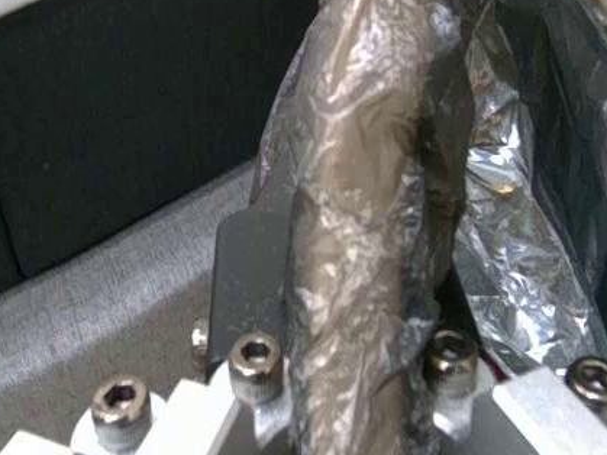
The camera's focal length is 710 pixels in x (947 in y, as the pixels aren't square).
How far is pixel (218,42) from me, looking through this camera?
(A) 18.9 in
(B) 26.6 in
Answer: A
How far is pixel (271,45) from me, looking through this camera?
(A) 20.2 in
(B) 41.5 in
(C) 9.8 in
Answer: A
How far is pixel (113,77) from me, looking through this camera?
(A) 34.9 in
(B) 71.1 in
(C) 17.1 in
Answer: C
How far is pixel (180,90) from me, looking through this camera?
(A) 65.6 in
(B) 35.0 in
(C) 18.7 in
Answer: C
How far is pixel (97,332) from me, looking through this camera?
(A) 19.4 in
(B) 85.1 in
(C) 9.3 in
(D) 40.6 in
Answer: A
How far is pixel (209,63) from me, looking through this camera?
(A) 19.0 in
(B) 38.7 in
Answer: A
